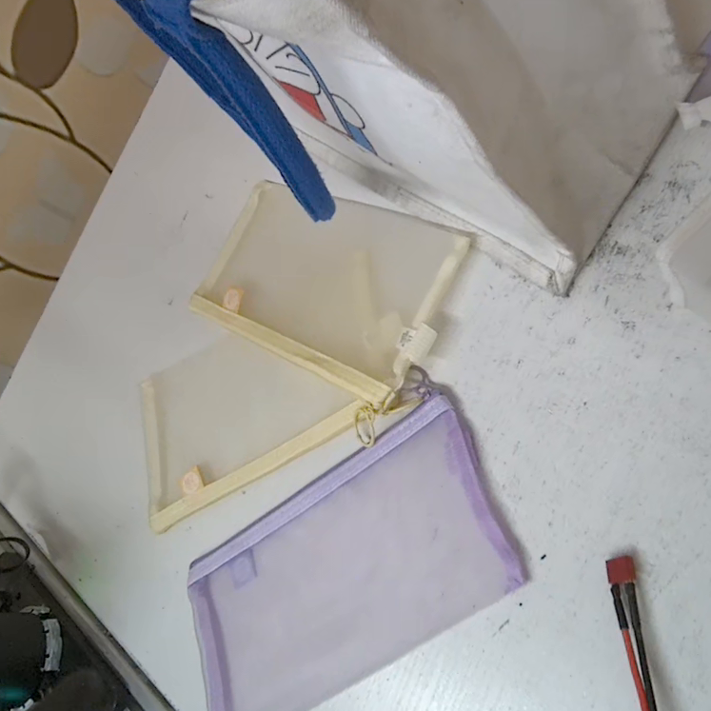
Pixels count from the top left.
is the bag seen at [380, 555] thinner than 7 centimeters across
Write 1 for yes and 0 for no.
0
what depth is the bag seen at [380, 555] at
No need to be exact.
The estimated depth of the bag seen at [380, 555] from the camera is 0.39 meters.
